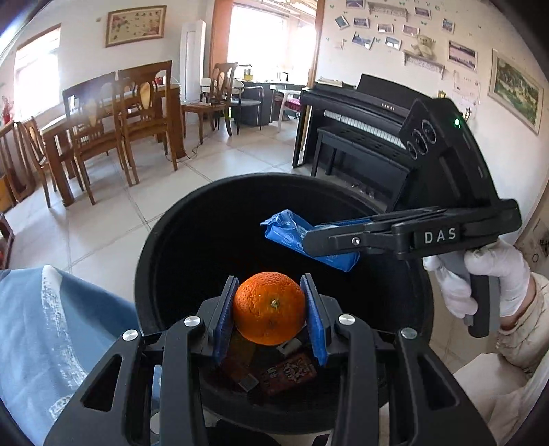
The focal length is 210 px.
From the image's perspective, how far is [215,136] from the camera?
8.183 ft

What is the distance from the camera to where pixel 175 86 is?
4.540ft

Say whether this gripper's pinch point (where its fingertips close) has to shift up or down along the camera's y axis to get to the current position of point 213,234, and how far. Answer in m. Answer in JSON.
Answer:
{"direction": "up", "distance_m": 0.029}

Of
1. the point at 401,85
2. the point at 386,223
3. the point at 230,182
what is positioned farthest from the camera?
the point at 401,85

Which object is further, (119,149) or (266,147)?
(266,147)

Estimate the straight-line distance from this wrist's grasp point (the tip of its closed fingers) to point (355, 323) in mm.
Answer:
68

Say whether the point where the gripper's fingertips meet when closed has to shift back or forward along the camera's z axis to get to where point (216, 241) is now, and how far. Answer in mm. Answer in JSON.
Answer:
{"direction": "forward", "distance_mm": 109}

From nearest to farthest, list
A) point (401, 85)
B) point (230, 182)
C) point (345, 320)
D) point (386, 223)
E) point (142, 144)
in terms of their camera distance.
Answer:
point (345, 320) → point (386, 223) → point (230, 182) → point (401, 85) → point (142, 144)

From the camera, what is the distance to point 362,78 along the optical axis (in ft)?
4.014

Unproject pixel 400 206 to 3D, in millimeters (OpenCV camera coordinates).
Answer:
(1060, -186, 1485)

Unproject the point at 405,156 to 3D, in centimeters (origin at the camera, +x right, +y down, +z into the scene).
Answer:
(103.8, -56.2, 132.3)

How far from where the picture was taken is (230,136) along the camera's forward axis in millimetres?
2550

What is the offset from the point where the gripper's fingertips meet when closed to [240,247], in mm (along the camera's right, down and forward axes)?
(-38, -11, 140)

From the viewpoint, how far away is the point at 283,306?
0.094 meters

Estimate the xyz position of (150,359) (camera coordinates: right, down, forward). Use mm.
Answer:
(-46, 50, 60)

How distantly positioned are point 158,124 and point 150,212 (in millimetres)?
874

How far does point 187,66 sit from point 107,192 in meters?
2.418

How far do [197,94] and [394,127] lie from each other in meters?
3.000

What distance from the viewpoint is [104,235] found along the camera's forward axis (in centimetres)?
109.4

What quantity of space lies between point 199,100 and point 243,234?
135.78 inches

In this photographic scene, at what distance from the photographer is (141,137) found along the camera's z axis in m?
1.460

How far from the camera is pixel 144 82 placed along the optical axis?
42.72 inches

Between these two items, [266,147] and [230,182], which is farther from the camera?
[266,147]

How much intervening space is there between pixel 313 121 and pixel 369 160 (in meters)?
0.729

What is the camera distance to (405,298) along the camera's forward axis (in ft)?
0.594

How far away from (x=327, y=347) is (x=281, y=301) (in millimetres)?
35

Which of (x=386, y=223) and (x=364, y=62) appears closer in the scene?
(x=386, y=223)
